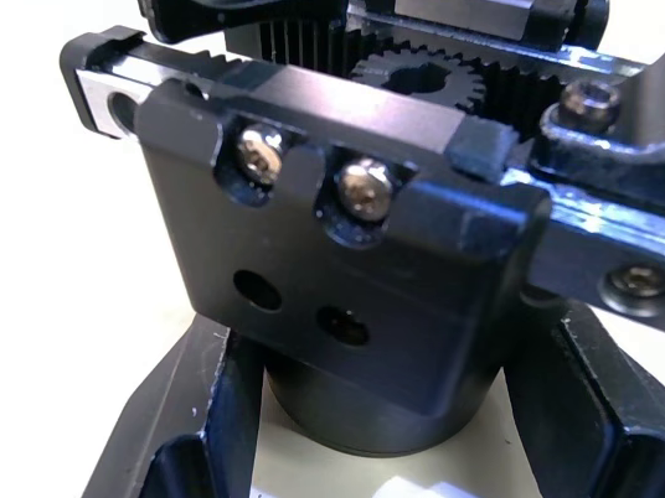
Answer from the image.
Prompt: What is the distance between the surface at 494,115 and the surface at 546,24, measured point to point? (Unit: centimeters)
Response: roughly 1.3 cm

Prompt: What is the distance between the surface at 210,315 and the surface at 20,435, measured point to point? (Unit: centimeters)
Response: roughly 5.4 cm

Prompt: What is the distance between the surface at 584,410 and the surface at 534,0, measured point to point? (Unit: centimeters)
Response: roughly 5.4 cm

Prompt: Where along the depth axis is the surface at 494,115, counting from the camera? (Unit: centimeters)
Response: roughly 7.1 cm

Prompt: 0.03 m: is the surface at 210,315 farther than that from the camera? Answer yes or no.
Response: yes

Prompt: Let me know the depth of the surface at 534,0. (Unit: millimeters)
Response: roughly 64 mm

